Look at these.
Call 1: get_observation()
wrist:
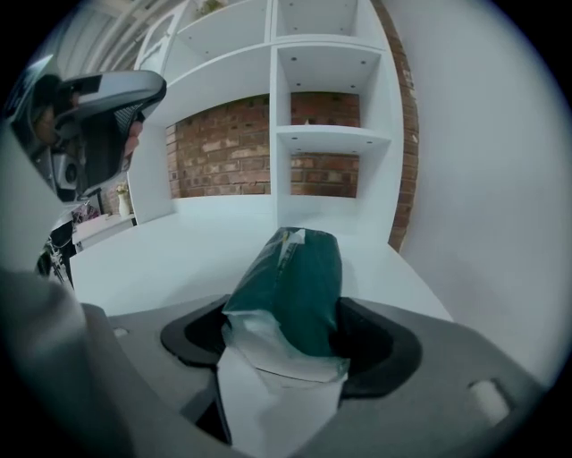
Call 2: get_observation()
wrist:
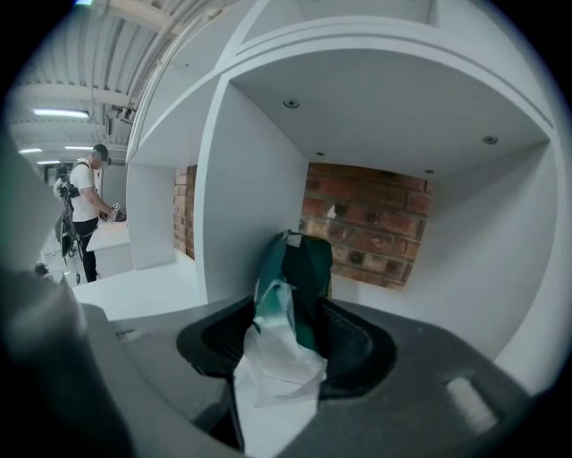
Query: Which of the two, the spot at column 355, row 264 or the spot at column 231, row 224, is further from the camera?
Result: the spot at column 355, row 264
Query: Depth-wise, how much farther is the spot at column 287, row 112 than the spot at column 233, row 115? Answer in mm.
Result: 26 mm
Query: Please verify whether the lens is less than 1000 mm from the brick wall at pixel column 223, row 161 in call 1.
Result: yes
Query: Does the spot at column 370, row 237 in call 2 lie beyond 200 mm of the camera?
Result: yes
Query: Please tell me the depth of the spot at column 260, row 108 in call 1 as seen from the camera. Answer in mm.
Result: 501 mm
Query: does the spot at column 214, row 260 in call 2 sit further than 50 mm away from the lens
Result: yes
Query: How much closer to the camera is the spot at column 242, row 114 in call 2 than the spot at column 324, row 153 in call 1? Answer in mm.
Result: 442 mm
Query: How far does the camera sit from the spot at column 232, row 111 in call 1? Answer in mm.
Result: 518 mm
